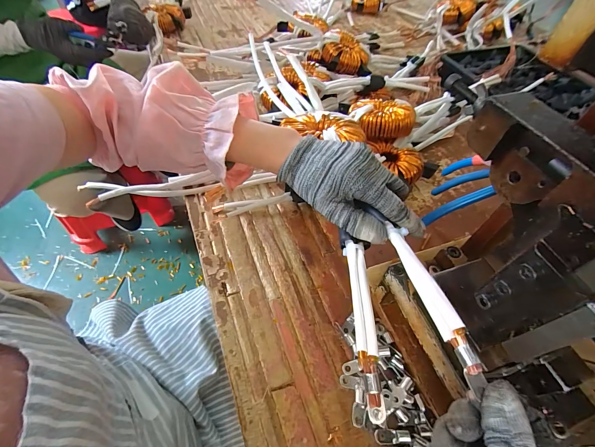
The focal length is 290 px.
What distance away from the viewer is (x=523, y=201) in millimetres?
197

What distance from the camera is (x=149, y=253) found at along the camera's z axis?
1.223m

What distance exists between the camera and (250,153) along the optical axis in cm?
27.9

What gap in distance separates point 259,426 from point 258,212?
0.883ft

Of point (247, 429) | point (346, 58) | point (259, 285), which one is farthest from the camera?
point (346, 58)

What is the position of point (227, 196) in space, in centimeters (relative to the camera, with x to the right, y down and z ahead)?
(-11.1, -4.2, 44.9)

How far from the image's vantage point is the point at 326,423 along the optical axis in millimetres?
282

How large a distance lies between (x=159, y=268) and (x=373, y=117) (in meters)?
1.064

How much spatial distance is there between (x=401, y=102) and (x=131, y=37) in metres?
0.625

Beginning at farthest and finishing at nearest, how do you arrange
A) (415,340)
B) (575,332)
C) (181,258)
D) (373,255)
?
1. (181,258)
2. (373,255)
3. (415,340)
4. (575,332)

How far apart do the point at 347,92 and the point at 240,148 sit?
1.248 ft

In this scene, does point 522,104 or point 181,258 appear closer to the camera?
point 522,104

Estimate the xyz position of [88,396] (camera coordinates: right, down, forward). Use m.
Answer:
(-0.137, 0.113, 0.187)

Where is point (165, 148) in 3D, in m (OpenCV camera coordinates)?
(-0.131, -0.074, 0.283)

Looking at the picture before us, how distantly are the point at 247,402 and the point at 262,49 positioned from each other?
624mm

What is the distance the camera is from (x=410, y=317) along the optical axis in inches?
10.88

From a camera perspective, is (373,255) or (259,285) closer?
(259,285)

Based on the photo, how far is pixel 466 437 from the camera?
0.530 feet

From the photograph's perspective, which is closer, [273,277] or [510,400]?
[510,400]

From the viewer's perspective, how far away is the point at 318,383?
11.90 inches

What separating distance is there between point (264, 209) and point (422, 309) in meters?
0.264

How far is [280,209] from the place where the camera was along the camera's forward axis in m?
0.444

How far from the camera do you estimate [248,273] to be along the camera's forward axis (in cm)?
37.5
